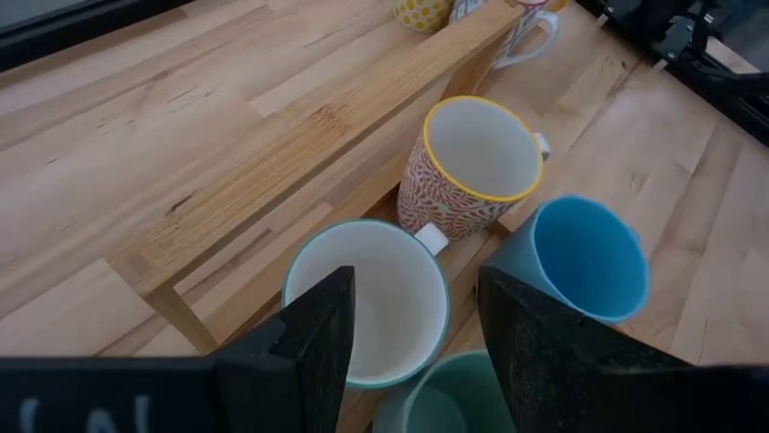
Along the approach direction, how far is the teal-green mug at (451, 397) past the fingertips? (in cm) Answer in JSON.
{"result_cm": 12.1}
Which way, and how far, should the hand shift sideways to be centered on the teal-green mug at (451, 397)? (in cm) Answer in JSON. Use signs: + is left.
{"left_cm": -3.5}
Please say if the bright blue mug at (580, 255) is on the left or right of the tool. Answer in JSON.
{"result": "right"}
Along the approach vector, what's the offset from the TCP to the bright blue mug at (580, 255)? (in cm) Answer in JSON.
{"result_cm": 16.7}
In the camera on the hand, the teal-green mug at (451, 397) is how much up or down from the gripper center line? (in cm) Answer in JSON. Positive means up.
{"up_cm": -15.8}
